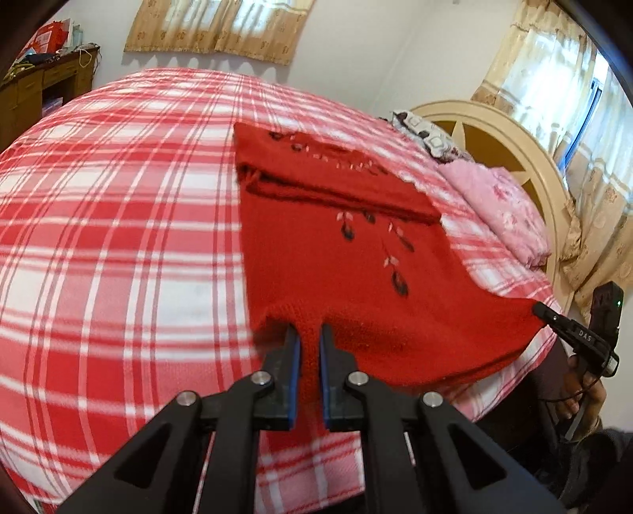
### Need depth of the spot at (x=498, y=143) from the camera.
92.5 centimetres

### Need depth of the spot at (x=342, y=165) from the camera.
43.7 centimetres

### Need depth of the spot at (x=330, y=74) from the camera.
169.6 centimetres

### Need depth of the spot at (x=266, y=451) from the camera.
12.3 centimetres

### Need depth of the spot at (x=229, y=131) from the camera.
37.5 centimetres

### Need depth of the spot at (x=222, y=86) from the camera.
63.5 centimetres

